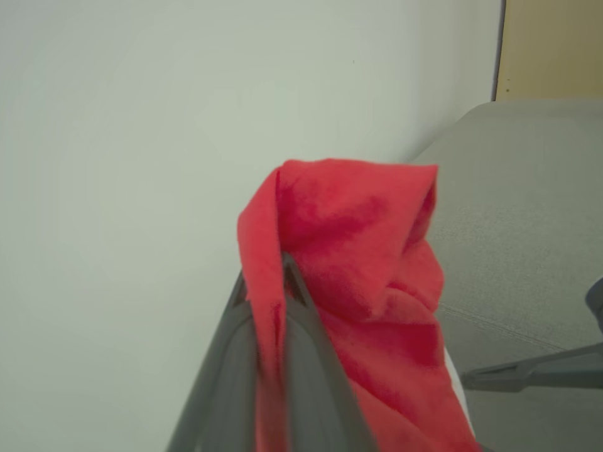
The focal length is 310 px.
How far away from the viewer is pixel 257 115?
50.6 centimetres

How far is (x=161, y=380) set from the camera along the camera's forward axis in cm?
47.7

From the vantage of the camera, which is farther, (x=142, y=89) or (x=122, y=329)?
(x=122, y=329)

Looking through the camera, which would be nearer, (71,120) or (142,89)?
(71,120)

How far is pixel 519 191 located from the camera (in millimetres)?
557

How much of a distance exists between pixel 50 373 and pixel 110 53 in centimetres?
39.1

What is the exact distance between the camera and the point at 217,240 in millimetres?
503

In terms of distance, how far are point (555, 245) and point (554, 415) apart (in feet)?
0.700

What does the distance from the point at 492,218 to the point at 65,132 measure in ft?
1.967

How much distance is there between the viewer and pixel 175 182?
0.421 meters

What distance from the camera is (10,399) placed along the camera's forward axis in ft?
1.032

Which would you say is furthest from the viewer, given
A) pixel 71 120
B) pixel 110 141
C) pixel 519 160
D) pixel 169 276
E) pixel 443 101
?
pixel 443 101

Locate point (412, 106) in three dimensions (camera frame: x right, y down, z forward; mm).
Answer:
(338, -364, 950)

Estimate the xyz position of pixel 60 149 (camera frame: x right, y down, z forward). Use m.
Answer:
(-0.260, -0.083, 0.303)

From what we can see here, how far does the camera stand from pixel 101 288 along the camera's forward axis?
373 millimetres

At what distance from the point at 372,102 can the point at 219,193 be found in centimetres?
49.5

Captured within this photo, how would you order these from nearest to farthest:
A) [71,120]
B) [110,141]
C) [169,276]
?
1. [71,120]
2. [110,141]
3. [169,276]

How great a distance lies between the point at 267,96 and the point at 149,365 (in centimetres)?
47.5

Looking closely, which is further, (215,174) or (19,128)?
(215,174)

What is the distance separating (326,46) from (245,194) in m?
0.337

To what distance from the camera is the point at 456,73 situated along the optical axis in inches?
43.82

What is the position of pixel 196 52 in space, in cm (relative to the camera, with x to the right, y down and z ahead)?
(-14.1, -23.5, 39.4)

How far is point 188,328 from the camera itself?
0.498 meters
